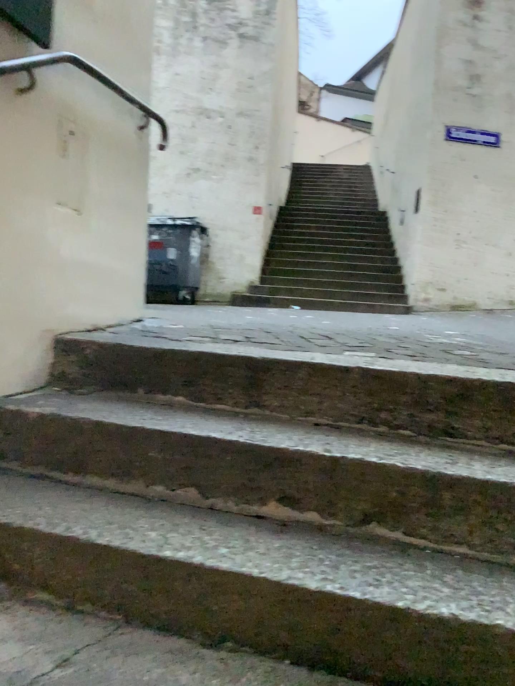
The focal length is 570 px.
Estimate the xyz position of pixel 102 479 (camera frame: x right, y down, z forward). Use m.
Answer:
(-0.39, 0.36, 1.44)

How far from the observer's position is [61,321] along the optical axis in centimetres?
195

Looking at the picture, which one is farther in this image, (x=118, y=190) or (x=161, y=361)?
(x=118, y=190)

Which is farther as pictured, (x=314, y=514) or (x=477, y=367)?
(x=477, y=367)

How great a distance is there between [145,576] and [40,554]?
9.0 inches

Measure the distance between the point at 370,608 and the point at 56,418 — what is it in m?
0.90

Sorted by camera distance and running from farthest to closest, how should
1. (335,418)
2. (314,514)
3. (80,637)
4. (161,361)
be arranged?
(161,361) → (335,418) → (314,514) → (80,637)

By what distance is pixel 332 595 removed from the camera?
102 centimetres

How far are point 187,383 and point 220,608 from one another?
2.36 ft

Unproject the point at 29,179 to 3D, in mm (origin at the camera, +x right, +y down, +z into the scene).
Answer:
(-690, -474, 1731)

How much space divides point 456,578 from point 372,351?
2.85ft

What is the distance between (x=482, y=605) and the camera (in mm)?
1005

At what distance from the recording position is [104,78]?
213 cm

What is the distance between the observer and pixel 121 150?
7.78 feet

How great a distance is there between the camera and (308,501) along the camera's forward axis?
4.26ft

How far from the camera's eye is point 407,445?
1.39 meters

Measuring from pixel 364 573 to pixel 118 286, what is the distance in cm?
165

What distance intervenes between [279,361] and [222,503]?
1.44ft

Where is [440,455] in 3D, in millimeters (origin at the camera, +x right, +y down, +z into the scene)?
(426, 279, 1323)

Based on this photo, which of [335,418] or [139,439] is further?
[335,418]

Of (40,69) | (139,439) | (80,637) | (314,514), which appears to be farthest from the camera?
(40,69)

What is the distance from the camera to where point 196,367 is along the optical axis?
166 centimetres

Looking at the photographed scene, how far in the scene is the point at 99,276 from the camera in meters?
2.21
